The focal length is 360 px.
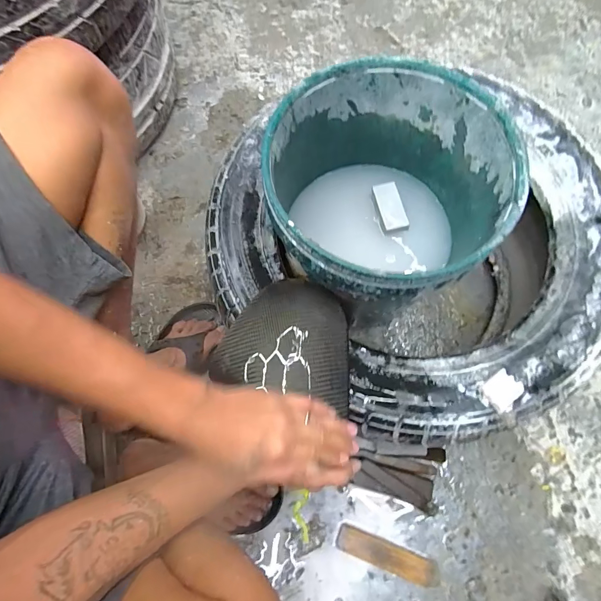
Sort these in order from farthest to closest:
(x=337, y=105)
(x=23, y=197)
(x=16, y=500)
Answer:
(x=337, y=105) > (x=23, y=197) > (x=16, y=500)

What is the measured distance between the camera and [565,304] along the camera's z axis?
1.588 ft

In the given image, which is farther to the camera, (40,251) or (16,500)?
(40,251)

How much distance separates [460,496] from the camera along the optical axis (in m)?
0.610

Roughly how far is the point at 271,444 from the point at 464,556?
0.484 m

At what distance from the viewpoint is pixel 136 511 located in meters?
0.302

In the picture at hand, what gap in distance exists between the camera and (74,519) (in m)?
0.283

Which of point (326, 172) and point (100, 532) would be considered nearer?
point (100, 532)

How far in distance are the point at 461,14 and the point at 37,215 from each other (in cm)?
114.8

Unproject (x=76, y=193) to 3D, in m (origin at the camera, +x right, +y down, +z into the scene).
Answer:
(-0.252, -0.120, 0.408)

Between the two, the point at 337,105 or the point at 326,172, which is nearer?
the point at 337,105

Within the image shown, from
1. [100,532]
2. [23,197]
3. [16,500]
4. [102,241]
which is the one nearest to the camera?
[100,532]

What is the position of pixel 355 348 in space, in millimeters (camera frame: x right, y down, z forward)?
(72, 64, 472)

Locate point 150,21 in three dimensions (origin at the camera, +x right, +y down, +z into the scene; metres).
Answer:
(-0.288, -0.534, 0.707)

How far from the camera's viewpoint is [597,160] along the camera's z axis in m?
0.546

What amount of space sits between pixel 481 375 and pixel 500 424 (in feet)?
0.197

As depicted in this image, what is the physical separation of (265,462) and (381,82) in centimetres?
49.7

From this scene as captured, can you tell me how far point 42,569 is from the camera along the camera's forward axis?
25.4 cm

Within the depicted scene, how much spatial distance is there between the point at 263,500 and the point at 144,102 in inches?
31.28

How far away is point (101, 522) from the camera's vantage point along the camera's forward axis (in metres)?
0.285

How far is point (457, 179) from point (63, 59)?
0.521 m

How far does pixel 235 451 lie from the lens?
1.069 feet

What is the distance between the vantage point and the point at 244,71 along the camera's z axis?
0.925 meters
